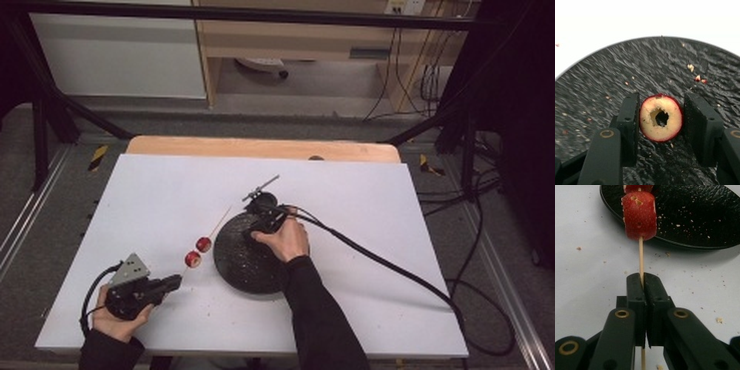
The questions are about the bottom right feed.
For the spot at x=727, y=340 and the spot at x=632, y=294, which is farther from the camera?
A. the spot at x=632, y=294 B. the spot at x=727, y=340
B
Need the closer of the spot at x=678, y=298 and the spot at x=601, y=220 to the camera.
A. the spot at x=601, y=220 B. the spot at x=678, y=298
B
How far is it from the spot at x=685, y=327 over to the spot at x=596, y=263?
A. 12 centimetres B. 19 centimetres
A
The spot at x=596, y=263 or the spot at x=685, y=327: which one is nearer the camera?
A. the spot at x=596, y=263 B. the spot at x=685, y=327
B
How far is the spot at x=662, y=258 from where the picture was taken?
A. 13 centimetres B. 7 centimetres C. 9 centimetres D. 19 centimetres
D
